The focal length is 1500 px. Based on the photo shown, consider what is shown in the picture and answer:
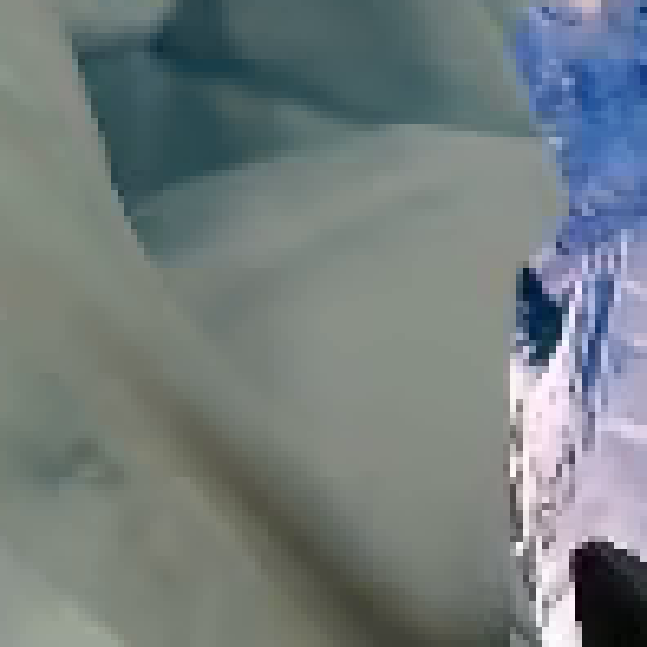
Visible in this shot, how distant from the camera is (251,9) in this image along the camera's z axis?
0.403 m

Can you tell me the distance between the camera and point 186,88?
15.84 inches

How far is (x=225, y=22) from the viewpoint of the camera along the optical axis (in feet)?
1.319

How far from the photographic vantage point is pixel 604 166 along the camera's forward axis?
461 millimetres

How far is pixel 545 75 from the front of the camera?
45.1 cm

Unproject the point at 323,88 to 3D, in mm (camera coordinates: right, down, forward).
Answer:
(0, -64, 408)

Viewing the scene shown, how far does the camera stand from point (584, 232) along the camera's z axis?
1.520ft

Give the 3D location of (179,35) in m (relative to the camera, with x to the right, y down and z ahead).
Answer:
(-0.038, -0.077, 0.400)

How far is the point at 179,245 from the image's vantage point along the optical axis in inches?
15.19

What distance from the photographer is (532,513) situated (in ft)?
1.552

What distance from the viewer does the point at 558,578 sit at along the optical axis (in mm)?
479

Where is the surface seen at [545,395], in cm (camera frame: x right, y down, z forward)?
(6.8, 2.2, 46.9)
